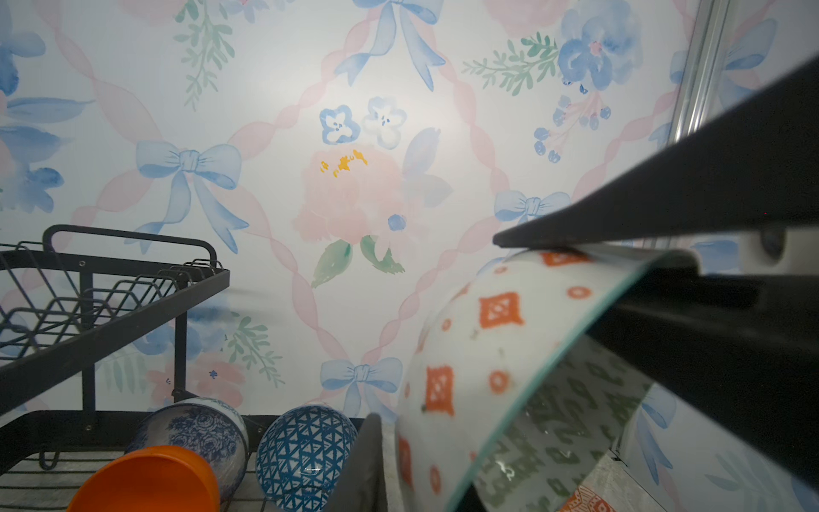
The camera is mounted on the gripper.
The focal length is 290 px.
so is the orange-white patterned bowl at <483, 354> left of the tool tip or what no
